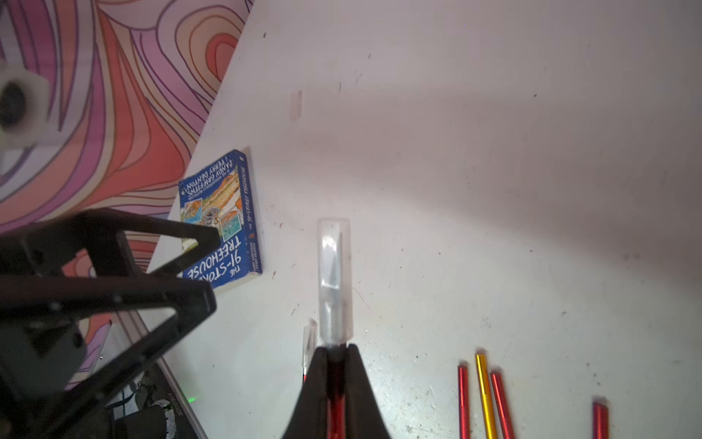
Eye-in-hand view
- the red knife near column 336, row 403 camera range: 3 inches
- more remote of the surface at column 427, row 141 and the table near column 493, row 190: The surface at column 427, row 141
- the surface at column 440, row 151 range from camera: 10 inches
